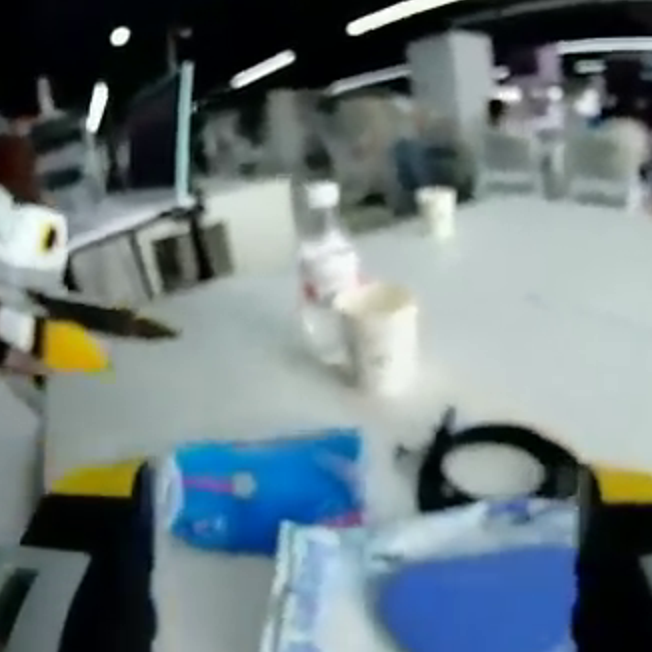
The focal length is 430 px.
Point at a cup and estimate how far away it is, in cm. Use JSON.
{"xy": [373, 361], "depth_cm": 35.7}
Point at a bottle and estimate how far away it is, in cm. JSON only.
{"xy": [329, 253], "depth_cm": 38.7}
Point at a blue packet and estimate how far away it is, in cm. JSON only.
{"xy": [227, 493], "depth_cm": 24.7}
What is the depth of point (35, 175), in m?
3.31
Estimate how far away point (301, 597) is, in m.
0.16
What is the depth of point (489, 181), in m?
2.91
